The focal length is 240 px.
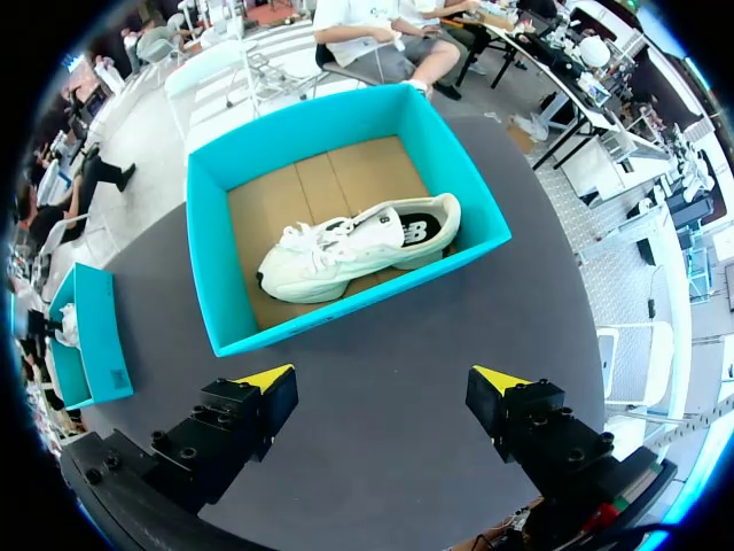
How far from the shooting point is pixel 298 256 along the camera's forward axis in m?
0.295

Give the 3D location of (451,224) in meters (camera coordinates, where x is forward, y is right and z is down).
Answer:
(0.288, 0.084, -0.073)

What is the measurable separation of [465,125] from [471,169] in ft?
1.019

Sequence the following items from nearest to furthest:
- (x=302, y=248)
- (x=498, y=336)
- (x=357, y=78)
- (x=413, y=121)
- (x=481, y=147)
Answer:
1. (x=302, y=248)
2. (x=413, y=121)
3. (x=498, y=336)
4. (x=481, y=147)
5. (x=357, y=78)

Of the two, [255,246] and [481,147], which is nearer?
[255,246]

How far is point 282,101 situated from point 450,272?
1.820 meters

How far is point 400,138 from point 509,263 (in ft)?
1.056

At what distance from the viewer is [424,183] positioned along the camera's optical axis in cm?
41.2

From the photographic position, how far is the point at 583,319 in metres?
0.422

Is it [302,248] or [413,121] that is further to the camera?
[413,121]

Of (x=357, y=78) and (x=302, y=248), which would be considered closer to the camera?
(x=302, y=248)

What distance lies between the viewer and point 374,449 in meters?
0.334

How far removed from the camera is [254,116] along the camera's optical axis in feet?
2.554

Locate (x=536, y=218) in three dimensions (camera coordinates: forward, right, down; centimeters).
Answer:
(44.5, 33.7, -14.1)

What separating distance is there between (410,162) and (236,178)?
1.068ft

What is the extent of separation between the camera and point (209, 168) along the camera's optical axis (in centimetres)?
28.3

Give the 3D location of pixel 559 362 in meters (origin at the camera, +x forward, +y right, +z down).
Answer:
(0.397, 0.375, 0.171)

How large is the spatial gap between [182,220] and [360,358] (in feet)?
1.461

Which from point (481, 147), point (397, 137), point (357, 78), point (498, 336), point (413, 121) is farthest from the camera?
point (357, 78)

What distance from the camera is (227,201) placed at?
1.189ft

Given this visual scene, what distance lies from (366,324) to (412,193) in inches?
9.42

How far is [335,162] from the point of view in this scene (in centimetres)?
40.0

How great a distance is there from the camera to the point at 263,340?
0.738 ft
